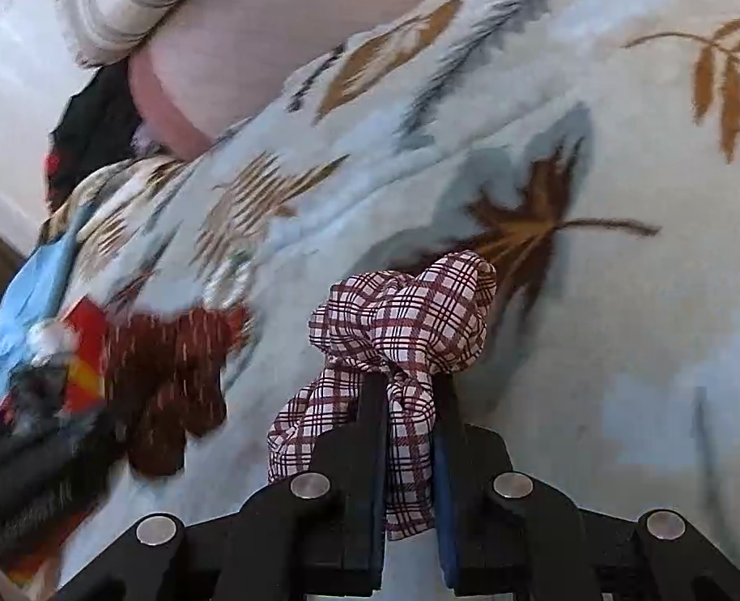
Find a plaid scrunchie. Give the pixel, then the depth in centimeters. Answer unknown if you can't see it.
<400, 338>, 13.2 cm
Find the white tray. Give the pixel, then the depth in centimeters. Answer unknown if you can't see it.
unknown
